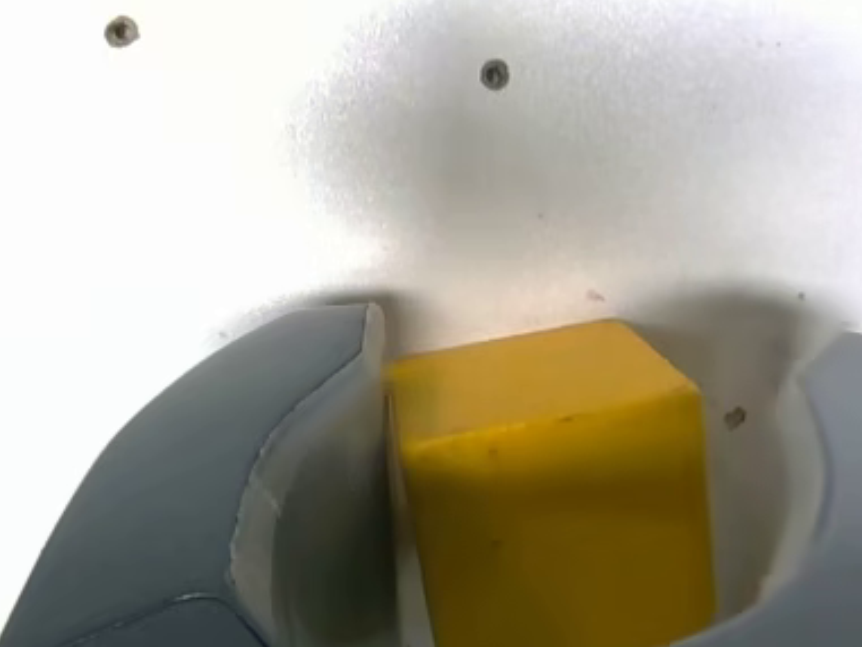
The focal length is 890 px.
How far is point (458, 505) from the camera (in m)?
0.112
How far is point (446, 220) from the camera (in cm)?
14.3
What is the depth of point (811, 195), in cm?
14.3
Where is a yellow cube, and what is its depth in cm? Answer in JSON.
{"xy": [553, 446], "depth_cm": 11.1}
